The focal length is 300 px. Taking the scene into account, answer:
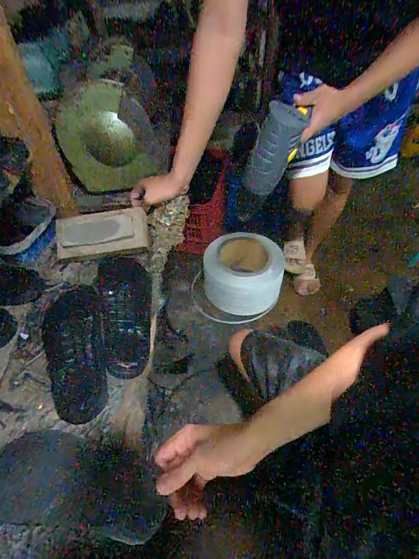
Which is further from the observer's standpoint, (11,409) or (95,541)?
(11,409)

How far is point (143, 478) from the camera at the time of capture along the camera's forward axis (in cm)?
38.4

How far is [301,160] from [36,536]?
2.899 feet

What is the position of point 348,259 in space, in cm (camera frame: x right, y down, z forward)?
(52.3, -7.4, 113.3)

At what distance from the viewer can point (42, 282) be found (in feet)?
2.01

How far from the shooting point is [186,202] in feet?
2.22

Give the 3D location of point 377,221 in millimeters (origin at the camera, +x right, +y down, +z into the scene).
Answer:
(564, -194, 1015)

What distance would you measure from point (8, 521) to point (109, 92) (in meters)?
0.74

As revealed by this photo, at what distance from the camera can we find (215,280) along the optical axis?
1.17 meters

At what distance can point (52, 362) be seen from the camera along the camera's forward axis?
500mm

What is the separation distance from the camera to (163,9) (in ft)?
0.98

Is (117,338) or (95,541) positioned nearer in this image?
(95,541)

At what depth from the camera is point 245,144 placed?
0.57 m

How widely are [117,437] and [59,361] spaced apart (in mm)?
159

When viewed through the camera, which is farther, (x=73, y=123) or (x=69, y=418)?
(x=73, y=123)

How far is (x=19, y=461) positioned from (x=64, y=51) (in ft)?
2.28

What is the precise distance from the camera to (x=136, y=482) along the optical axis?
383 mm

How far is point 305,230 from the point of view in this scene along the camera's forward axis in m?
1.18

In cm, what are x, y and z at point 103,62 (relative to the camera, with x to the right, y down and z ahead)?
(-20.6, -42.3, 59.0)

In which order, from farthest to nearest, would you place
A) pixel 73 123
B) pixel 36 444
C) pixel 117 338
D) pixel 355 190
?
pixel 355 190 → pixel 73 123 → pixel 117 338 → pixel 36 444

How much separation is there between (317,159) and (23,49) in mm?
696

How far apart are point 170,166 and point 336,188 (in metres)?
0.62

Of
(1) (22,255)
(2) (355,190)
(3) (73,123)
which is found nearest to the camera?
(1) (22,255)
